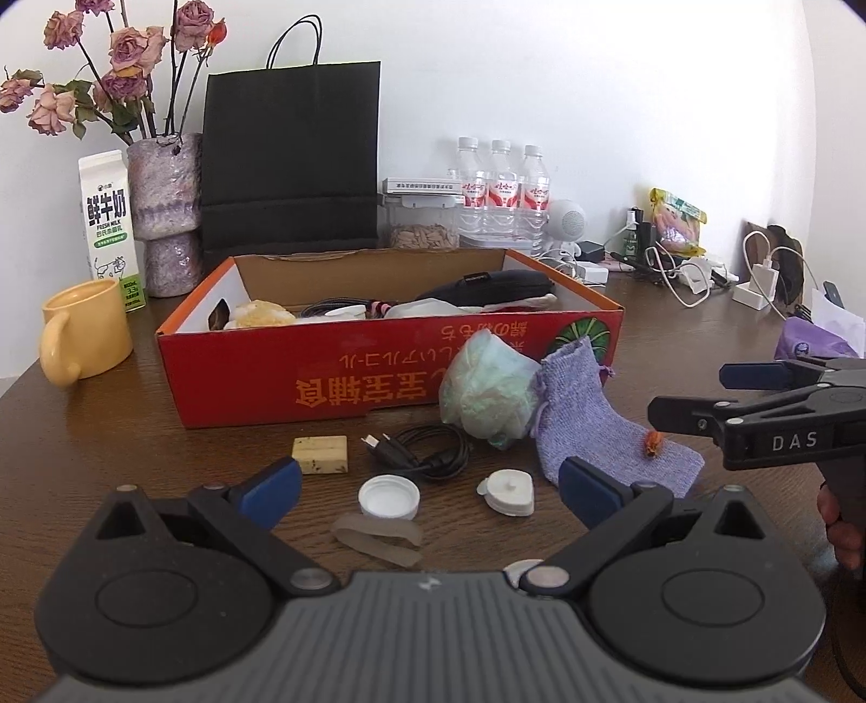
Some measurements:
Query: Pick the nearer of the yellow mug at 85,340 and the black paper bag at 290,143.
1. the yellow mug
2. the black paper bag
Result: 1
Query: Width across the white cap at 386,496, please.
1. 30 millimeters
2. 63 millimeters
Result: 1
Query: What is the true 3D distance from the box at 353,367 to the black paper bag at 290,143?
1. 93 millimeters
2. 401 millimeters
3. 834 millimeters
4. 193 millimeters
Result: 2
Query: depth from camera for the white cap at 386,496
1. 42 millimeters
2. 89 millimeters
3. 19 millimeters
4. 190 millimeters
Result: 4
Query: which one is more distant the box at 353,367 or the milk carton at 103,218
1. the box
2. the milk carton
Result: 2
